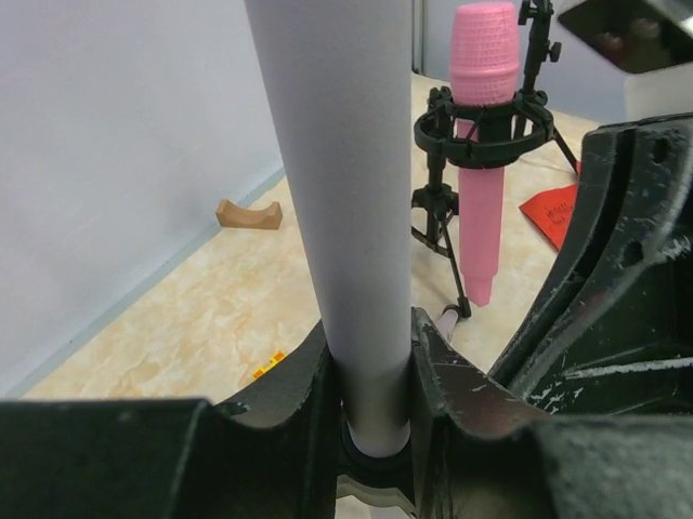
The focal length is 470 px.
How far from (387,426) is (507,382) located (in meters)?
0.065

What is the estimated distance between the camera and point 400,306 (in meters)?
0.090

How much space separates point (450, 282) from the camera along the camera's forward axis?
19.80 inches

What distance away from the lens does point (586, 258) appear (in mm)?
161

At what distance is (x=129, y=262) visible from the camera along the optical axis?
55.2cm

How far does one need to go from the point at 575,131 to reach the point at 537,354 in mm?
612

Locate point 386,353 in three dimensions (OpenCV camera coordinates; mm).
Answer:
(8, 19, 97)

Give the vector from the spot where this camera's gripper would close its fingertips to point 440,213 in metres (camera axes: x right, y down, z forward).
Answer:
(0.085, -0.066, 0.318)

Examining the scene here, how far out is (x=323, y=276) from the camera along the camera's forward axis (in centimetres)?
8.2

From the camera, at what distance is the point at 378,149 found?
63 millimetres

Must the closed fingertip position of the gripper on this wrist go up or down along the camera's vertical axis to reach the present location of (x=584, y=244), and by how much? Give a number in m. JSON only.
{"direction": "up", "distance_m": 0.025}

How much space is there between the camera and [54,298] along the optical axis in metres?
0.496

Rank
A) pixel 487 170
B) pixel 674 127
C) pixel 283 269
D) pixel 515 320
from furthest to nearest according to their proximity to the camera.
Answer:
1. pixel 283 269
2. pixel 515 320
3. pixel 487 170
4. pixel 674 127

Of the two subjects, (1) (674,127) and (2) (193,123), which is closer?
(1) (674,127)

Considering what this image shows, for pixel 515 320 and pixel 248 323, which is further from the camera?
pixel 248 323

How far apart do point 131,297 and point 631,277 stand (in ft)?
1.707

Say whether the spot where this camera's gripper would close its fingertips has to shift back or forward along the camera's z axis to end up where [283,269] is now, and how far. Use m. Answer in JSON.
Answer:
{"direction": "forward", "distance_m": 0.391}

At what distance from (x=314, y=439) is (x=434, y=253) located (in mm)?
468

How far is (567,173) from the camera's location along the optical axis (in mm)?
600

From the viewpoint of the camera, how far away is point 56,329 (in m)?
0.508

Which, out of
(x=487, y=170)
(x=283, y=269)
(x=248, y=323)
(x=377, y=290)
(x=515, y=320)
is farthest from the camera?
(x=283, y=269)

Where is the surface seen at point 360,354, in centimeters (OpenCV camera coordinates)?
(0.3, 2.0, 9.7)

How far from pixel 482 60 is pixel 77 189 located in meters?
0.402

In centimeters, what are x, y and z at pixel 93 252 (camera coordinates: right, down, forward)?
(-26.8, -0.7, 51.3)

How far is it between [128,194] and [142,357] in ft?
0.579

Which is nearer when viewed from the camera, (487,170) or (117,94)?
(487,170)

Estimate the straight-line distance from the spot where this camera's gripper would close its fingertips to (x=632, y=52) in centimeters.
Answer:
13.2
